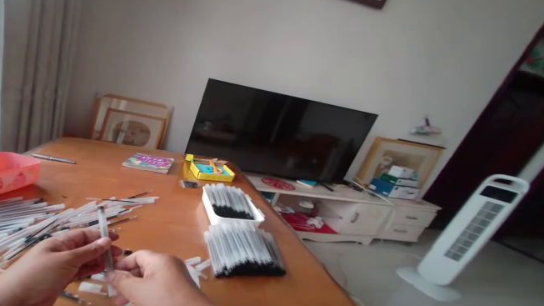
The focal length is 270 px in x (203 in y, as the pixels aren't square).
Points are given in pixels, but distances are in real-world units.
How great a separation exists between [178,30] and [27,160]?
1.613 m

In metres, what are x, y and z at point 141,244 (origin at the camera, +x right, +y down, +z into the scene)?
(-0.242, 0.227, 0.452)

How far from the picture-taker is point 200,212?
69.0 cm

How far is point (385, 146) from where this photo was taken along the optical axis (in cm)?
283.2

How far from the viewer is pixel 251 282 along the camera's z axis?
47.0 centimetres

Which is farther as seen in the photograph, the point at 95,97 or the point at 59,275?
the point at 95,97

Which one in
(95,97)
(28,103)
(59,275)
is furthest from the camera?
(95,97)

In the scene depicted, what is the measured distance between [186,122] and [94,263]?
4.978 ft

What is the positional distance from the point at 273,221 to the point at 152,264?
50.4cm

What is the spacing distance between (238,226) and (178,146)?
1301 millimetres

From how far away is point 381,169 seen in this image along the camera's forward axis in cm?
276.3

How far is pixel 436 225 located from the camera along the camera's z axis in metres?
2.956

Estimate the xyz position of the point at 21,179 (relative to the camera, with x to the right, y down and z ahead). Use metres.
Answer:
(-0.574, 0.083, 0.492)

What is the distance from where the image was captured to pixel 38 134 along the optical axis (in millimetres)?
1024

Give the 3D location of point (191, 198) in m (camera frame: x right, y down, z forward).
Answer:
(-0.242, 0.180, 0.755)

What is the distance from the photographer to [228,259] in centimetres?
47.4

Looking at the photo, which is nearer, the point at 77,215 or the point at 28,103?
the point at 77,215

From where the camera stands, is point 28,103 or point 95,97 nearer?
point 28,103

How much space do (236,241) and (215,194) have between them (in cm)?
20.4

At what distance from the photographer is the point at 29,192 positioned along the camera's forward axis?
51.0 cm

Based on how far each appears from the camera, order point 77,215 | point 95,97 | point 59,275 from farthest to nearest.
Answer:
point 95,97
point 77,215
point 59,275

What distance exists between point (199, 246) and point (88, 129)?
1567mm

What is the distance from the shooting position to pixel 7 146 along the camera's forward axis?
0.892m
